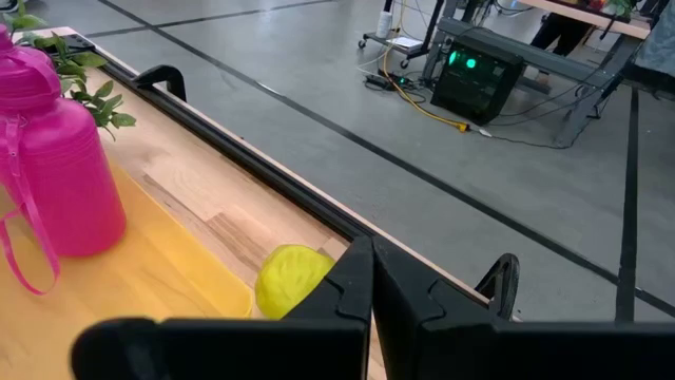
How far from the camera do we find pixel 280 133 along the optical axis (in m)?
2.06

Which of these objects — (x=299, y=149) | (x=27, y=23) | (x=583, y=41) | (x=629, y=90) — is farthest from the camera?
(x=629, y=90)

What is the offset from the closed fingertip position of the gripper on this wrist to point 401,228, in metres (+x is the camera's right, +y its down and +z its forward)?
(0.294, 0.163, 1.536)

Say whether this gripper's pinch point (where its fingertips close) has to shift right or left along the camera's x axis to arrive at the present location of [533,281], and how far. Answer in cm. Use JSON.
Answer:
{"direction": "right", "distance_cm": 87.6}

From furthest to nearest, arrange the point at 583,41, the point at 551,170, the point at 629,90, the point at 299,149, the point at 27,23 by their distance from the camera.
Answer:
the point at 629,90
the point at 583,41
the point at 551,170
the point at 299,149
the point at 27,23

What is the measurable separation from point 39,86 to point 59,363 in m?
0.21

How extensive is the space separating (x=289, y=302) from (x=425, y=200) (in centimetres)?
164.2

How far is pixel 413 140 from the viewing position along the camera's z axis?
7.420 ft

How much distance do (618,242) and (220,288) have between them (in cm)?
227.9

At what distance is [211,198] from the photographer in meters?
0.42

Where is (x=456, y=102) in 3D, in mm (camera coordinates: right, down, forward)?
(914, -677, 2637)

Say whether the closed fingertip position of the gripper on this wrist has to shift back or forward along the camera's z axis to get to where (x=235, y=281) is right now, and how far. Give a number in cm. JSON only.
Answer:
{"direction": "forward", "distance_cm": 15.7}

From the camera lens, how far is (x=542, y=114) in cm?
297.6

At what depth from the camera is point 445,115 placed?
261.1 centimetres

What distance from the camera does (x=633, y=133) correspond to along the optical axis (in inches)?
120.03

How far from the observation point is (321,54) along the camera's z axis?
3118mm

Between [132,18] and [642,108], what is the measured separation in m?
5.12

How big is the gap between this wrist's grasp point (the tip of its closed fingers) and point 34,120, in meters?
0.27

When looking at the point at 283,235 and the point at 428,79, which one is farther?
the point at 428,79

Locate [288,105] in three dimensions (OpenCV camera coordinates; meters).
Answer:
(-0.337, -0.585, 2.340)

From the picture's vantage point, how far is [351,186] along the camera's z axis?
1.81m

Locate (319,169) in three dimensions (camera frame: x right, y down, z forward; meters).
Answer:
(-0.102, -0.116, 1.871)

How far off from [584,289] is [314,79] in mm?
2194

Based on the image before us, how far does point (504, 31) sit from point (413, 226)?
2336mm

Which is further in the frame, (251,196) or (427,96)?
(427,96)

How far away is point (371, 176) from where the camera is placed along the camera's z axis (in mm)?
1901

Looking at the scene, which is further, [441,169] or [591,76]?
[591,76]
